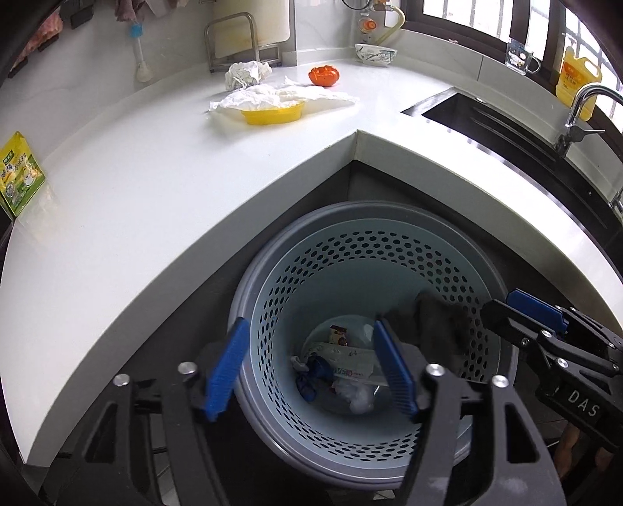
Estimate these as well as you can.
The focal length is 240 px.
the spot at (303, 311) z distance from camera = 33 cm
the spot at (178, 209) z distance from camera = 15 cm
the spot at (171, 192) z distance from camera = 16 cm
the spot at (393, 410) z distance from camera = 28 cm
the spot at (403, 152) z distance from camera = 20 cm
